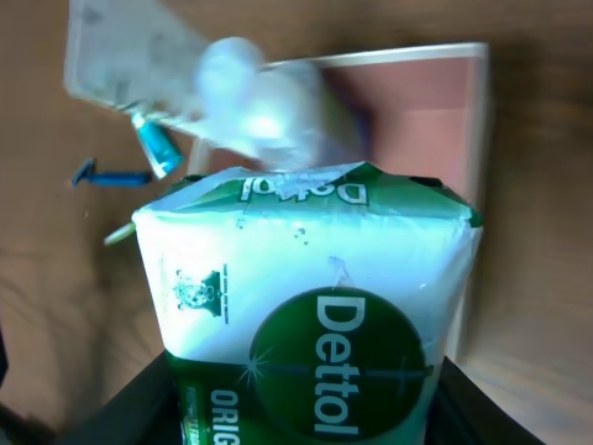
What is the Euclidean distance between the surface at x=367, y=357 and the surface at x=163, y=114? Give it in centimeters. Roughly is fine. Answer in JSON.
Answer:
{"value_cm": 19}
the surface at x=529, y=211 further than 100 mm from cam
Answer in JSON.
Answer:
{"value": true}
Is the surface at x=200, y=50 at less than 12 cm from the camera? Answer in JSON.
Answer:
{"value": false}
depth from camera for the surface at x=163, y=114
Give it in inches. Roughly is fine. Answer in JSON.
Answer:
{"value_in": 8}
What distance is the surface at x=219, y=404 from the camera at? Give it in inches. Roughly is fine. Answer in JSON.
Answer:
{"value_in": 3}
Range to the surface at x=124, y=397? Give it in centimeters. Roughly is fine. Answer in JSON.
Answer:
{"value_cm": 6}
